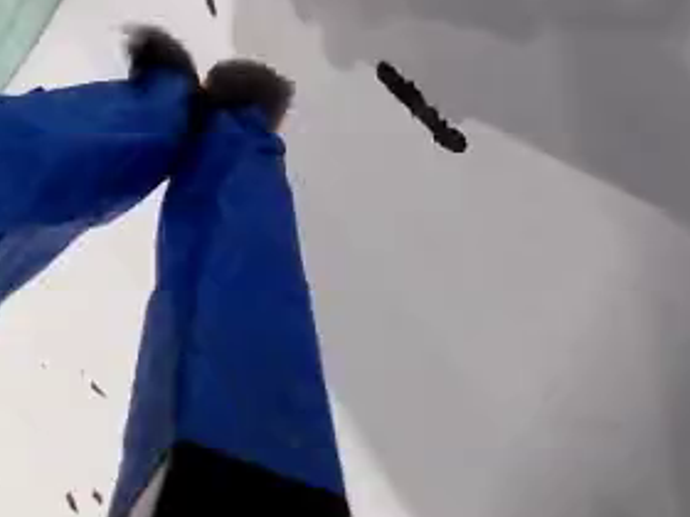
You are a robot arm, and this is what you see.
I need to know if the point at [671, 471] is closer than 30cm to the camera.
Yes

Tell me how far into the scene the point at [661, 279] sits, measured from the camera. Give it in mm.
156mm

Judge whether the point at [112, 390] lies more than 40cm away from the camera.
No

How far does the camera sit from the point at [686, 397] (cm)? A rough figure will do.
16cm

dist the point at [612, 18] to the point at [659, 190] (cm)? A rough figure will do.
2cm

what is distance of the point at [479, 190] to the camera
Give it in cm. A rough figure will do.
17cm

